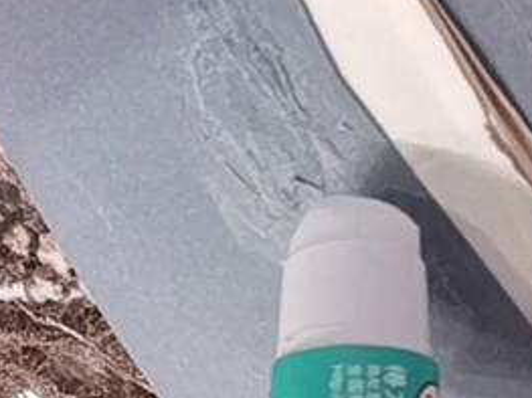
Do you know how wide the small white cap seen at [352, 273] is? Around 1.9 centimeters.
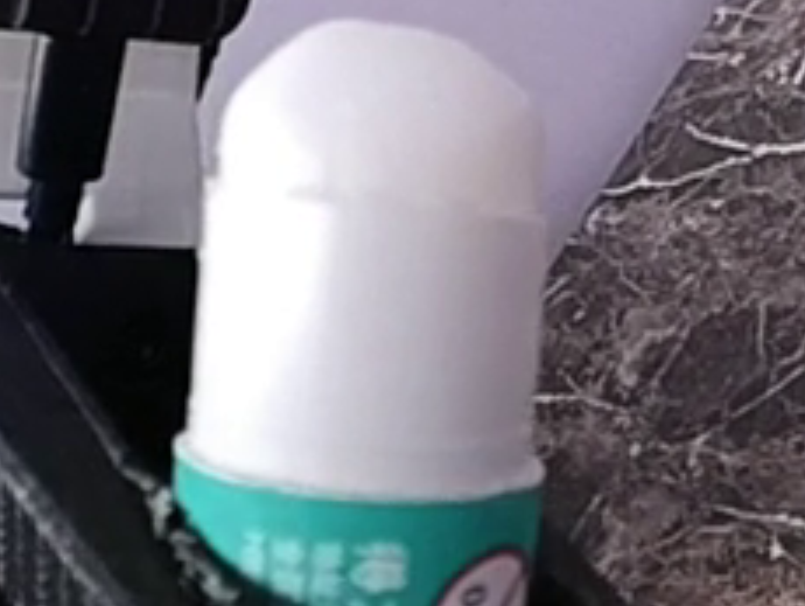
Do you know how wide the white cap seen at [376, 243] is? Around 2.0 centimeters.
